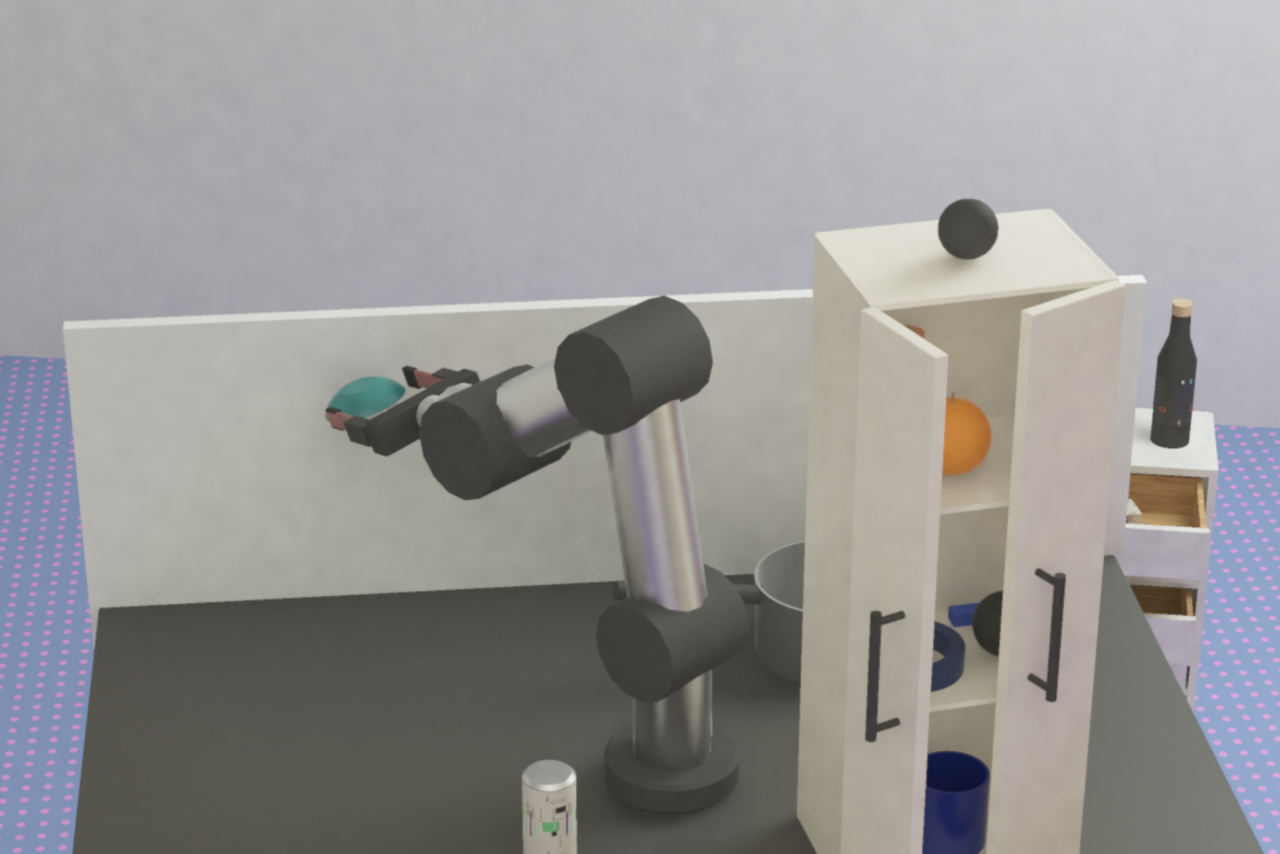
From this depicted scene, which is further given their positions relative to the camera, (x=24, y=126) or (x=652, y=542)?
(x=24, y=126)

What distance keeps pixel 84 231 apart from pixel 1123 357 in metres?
2.873

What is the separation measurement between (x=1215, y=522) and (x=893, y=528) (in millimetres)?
2776

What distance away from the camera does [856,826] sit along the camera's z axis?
2900 mm

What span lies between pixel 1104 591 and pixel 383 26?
2.452m

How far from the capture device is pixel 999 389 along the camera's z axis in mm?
2952

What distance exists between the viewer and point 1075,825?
298.6 centimetres

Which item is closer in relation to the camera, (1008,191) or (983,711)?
(983,711)

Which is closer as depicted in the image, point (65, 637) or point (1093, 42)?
point (65, 637)

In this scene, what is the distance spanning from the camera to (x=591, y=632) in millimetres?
3453

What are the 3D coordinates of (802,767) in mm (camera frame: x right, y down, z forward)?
(167, 351, 3080)

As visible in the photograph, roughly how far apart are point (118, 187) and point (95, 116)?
0.487ft

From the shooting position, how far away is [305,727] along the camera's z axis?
10.738 ft

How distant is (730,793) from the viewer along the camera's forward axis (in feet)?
10.341

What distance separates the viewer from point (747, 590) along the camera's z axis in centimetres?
335.0

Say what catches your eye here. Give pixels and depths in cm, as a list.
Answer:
- mug [955,803]: 300.9 cm
- bowl [367,396]: 331.1 cm

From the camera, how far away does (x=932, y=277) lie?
273.5cm

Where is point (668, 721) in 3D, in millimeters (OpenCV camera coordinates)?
(30, 306, 3105)
